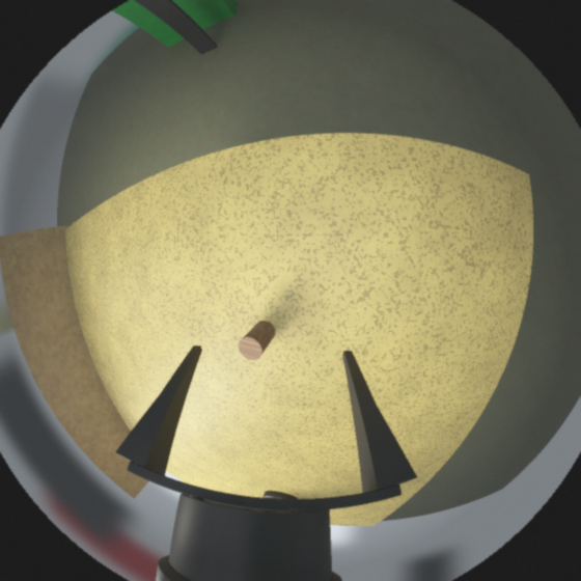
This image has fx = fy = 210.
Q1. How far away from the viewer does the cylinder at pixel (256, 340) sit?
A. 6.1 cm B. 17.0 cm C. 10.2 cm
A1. B

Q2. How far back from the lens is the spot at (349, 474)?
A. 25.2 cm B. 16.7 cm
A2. A

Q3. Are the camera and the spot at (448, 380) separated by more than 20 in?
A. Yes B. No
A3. B

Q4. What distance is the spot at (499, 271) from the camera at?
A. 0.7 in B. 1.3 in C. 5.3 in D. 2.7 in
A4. C

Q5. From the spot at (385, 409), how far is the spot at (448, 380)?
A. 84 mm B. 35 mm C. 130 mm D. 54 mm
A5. A

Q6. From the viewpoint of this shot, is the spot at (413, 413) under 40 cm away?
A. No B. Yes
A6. B

